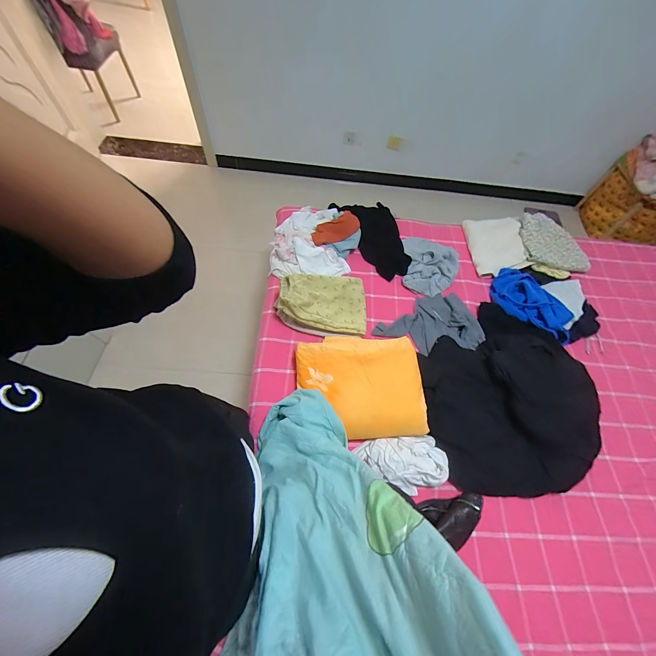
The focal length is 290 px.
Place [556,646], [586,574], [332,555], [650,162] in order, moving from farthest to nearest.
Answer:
[650,162] > [586,574] > [556,646] > [332,555]

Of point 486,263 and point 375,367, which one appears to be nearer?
point 375,367

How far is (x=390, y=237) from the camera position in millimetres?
1179

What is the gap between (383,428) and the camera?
0.830 meters

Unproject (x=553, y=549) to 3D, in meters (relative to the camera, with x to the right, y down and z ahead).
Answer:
(0.598, 0.588, 0.777)

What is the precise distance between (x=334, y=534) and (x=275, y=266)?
84.4 cm

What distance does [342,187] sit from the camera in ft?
7.095

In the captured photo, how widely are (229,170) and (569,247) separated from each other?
201.0 centimetres

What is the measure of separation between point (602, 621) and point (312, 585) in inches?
31.80

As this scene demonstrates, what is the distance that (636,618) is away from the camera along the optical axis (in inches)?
27.75

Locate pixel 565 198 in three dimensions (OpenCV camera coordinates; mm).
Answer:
(1682, -919, 2072)

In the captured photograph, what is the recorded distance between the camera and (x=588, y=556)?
769mm

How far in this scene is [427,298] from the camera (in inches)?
43.74

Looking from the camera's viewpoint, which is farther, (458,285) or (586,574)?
(458,285)

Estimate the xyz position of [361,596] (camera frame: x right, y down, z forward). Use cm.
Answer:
(4.5, 36.4, 39.6)

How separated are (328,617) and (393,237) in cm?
112.5

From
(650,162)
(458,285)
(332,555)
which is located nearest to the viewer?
(332,555)

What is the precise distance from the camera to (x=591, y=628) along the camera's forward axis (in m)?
0.698

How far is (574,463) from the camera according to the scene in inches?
31.07

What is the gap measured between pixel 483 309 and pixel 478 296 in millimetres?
58

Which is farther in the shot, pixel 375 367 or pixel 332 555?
pixel 375 367

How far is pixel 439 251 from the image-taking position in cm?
116.1

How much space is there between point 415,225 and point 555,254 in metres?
0.561
